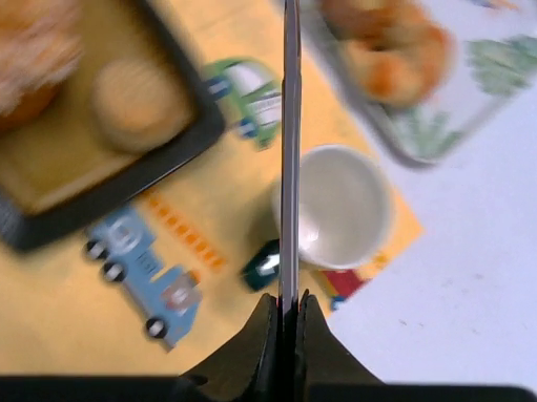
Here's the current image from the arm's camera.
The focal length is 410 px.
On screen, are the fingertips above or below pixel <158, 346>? above
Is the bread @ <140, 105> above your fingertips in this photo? yes
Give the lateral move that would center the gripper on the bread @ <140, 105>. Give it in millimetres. left by 118 mm
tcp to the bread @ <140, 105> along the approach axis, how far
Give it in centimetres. 19.0 cm
